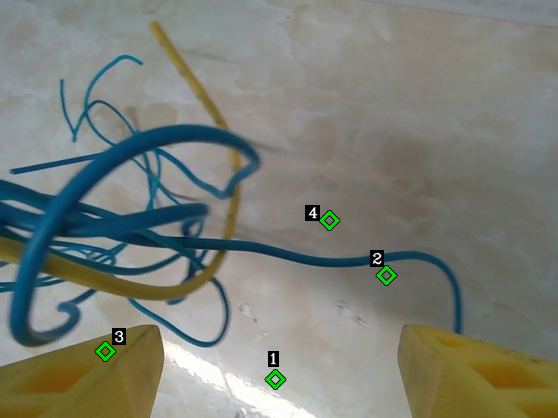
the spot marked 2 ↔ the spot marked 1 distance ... 8 cm.
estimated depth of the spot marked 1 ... 17 cm.
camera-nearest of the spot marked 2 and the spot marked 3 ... The spot marked 3.
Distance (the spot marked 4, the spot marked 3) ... 12 cm.
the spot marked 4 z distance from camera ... 17 cm.
